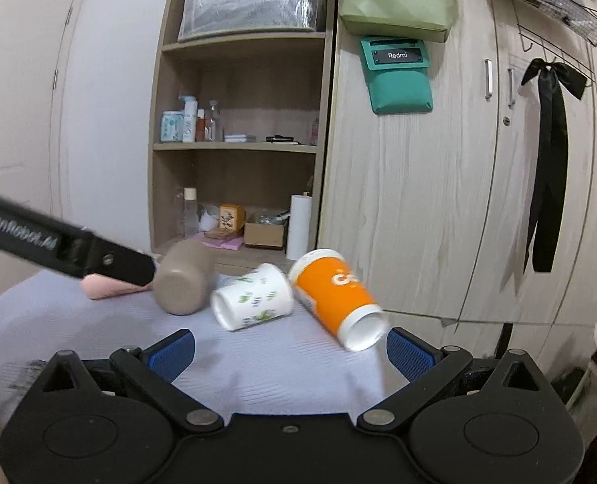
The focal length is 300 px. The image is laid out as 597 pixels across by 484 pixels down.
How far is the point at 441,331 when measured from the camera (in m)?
0.688

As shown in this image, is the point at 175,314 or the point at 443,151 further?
the point at 443,151

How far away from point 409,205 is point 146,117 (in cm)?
108.9

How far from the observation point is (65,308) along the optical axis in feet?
1.055

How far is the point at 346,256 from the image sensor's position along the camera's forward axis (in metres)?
0.680

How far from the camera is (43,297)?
333 millimetres

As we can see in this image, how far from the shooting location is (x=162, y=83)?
71.3 centimetres

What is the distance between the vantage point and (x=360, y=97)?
1.905 ft

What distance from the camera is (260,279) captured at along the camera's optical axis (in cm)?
36.0

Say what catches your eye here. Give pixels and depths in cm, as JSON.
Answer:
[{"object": "taupe cup", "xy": [183, 278], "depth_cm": 34.5}]

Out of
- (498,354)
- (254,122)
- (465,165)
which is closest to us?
(465,165)

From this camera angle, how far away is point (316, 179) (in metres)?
0.706

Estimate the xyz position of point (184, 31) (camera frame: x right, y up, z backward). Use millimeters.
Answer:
(-303, 587, -627)

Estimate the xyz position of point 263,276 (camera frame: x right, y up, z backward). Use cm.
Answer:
(-4.3, -4.2, -36.6)

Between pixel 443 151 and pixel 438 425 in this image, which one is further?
pixel 443 151

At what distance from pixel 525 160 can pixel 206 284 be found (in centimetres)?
72.5

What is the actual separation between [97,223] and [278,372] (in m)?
1.395

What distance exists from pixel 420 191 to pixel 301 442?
0.641 meters
